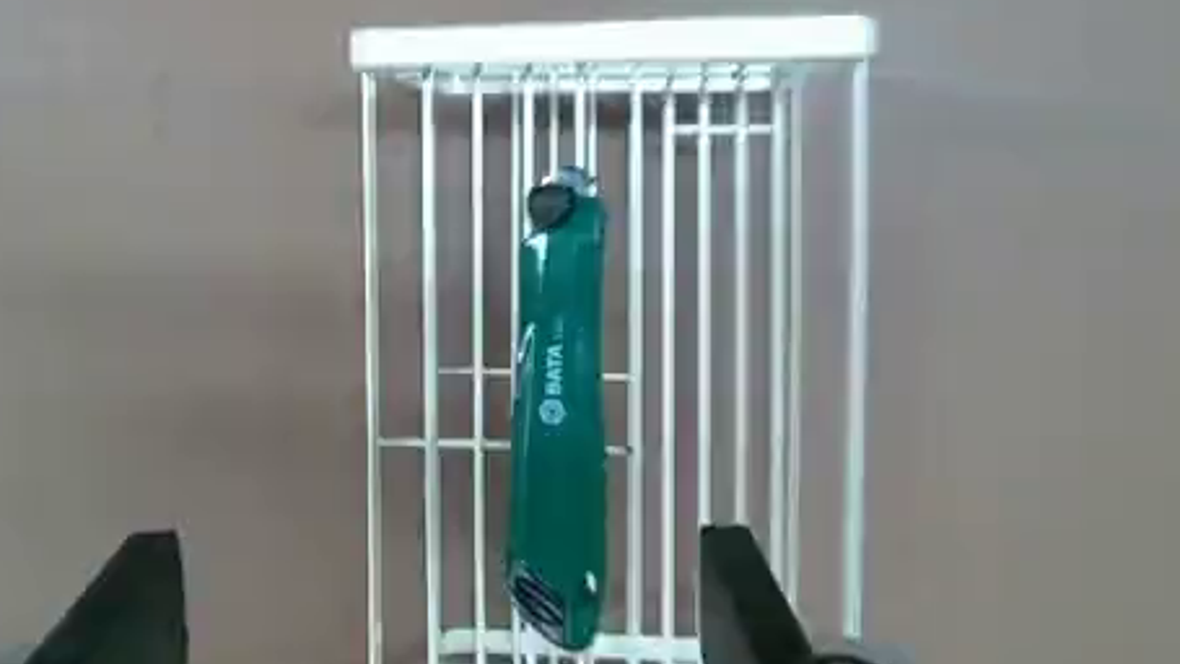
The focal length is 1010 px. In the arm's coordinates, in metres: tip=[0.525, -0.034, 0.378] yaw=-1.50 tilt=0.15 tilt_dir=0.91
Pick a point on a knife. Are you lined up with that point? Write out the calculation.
Knife: pixel (558, 405)
Going straight down, the gripper lands at: (547, 335)
Error right in the picture ~ 0.004 m
Error up in the picture ~ -0.023 m
Picture right, in the arm's axes = (cos(yaw), sin(yaw)) = (cos(-1.50), sin(-1.50)) = (0.071, -0.997)
Picture up, in the arm's axes = (-sin(yaw), cos(yaw)) = (0.997, 0.071)
Move = error right * picture right + error up * picture up = 0.004 * (0.071, -0.997) + (-0.023) * (0.997, 0.071) = (-0.023, -0.006) m
Goal = tip + move = (0.525, -0.034) + (-0.023, -0.006) = (0.502, -0.040) m
Length of the move = sqrt((-0.023)**2 + (-0.006)**2) = 0.024 m
Lined up (within 0.02 m)? 0.024 >= 0.02, so no
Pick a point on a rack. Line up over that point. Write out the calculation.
Rack: pixel (610, 42)
Going straight down, the gripper lands at: (547, 335)
Error right in the picture ~ 0.022 m
Error up in the picture ~ 0.102 m
Picture right, in the arm's axes = (cos(yaw), sin(yaw)) = (cos(-1.50), sin(-1.50)) = (0.071, -0.997)
Picture up, in the arm's axes = (-sin(yaw), cos(yaw)) = (0.997, 0.071)
Move = error right * picture right + error up * picture up = 0.022 * (0.071, -0.997) + 0.102 * (0.997, 0.071) = (0.103, -0.015) m
Goal = tip + move = (0.525, -0.034) + (0.103, -0.015) = (0.628, -0.049) m
Length of the move = sqrt(0.103**2 + (-0.015)**2) = 0.104 m
Already lined up (within 0.02 m)? 0.104 >= 0.02, so no
